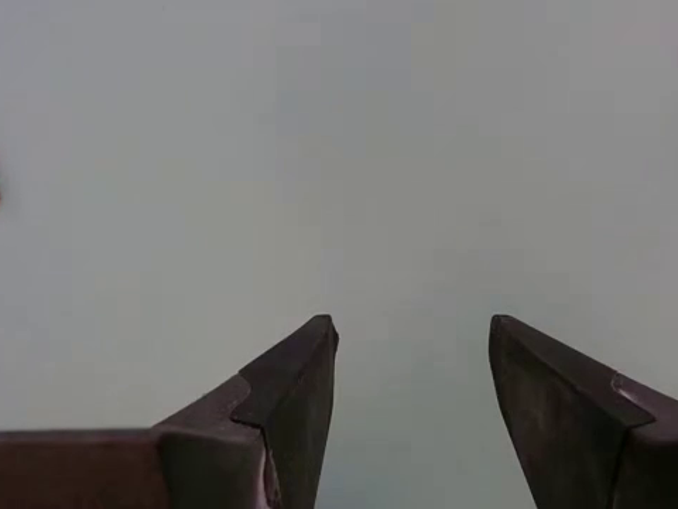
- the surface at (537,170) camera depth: 0.257 m
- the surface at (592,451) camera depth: 0.063 m
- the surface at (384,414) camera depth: 0.225 m
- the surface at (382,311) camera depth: 0.239 m
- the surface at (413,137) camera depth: 0.264 m
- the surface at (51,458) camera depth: 0.037 m
